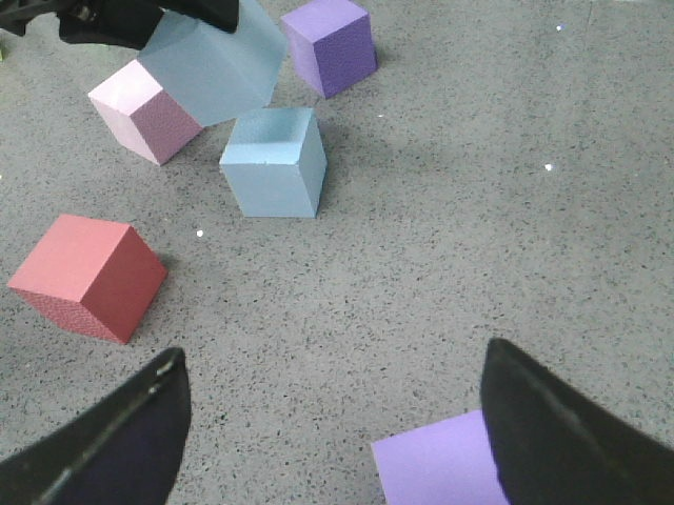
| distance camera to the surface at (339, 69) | 0.477 m |
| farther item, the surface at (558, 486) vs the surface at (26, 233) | the surface at (26, 233) |
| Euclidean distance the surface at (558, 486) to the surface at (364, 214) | 0.323 m |
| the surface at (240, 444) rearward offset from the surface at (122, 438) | 0.228 m |
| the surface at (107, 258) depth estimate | 0.337 m |
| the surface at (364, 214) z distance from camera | 0.400 m |
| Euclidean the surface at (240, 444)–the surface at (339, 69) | 0.330 m |
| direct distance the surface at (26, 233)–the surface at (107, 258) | 0.164 m |
